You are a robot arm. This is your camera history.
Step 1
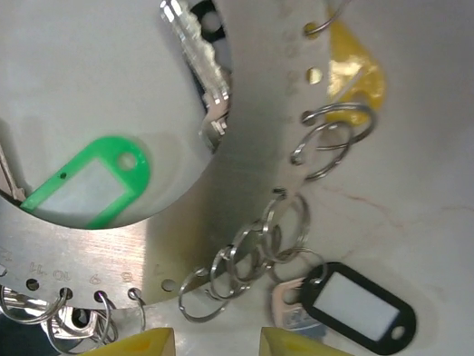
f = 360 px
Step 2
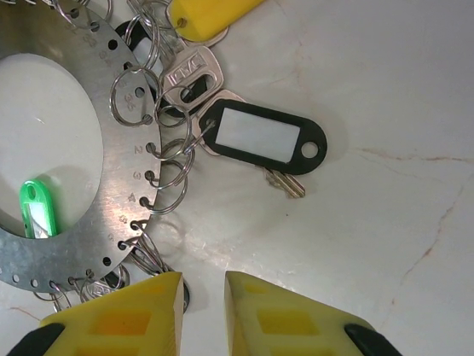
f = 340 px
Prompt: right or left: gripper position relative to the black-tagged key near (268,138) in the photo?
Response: Left

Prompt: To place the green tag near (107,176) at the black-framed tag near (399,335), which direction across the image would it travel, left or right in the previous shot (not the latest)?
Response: Right

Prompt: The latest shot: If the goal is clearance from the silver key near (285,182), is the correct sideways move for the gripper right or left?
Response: Left

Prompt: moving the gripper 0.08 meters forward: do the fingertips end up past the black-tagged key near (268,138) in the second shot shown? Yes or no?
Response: Yes

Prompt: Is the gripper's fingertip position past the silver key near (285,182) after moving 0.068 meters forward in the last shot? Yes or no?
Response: Yes

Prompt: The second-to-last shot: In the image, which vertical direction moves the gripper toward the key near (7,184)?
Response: Up

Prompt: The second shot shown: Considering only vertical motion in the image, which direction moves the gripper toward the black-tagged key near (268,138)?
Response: Up

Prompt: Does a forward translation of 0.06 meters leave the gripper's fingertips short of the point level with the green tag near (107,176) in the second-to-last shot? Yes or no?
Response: No

